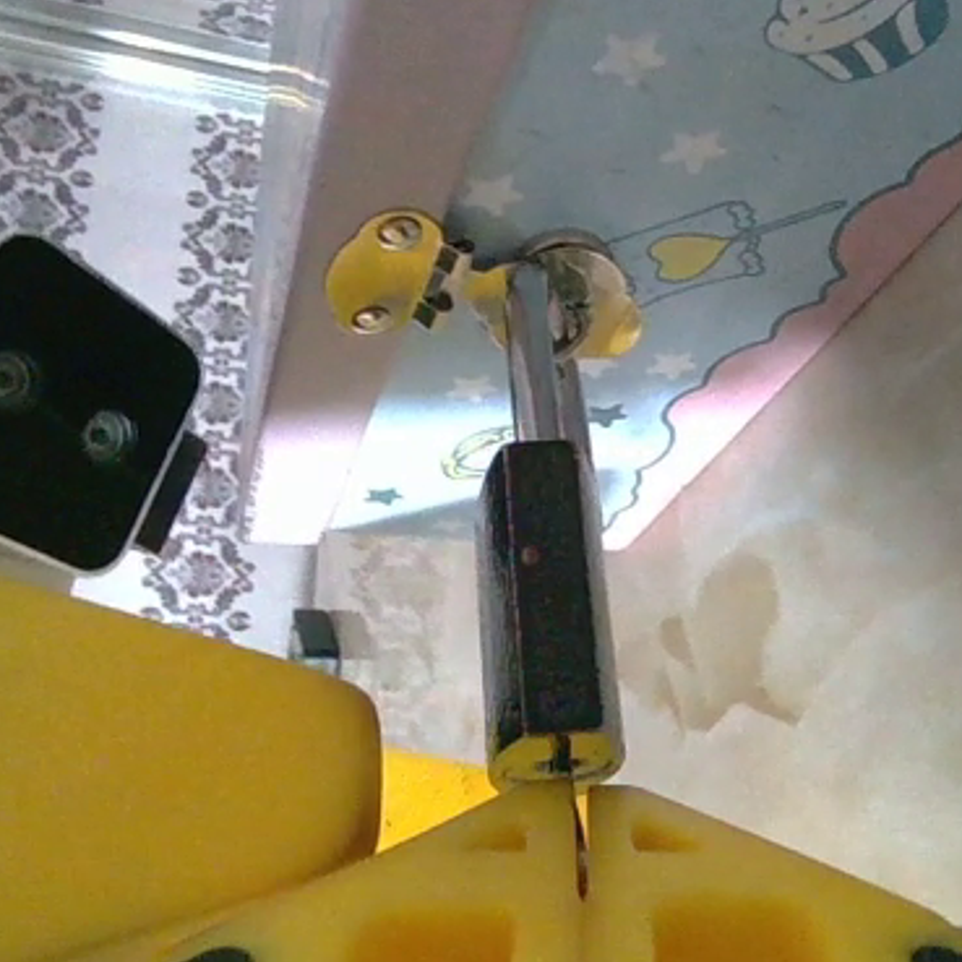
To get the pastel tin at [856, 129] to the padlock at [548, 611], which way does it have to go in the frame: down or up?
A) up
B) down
B) down

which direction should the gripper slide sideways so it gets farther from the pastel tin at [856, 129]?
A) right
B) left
B) left

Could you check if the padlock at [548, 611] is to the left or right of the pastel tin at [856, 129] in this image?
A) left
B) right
A) left

